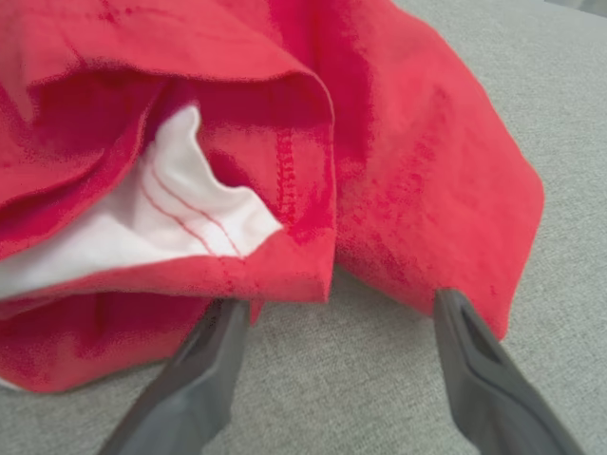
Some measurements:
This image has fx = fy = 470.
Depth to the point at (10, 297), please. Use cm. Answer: It's 9.2 centimeters away.
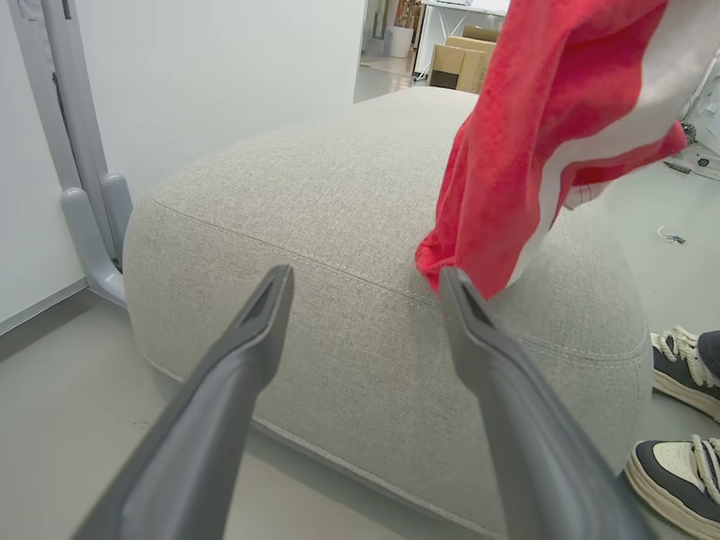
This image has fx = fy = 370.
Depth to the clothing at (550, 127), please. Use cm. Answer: It's 14.1 centimeters away.
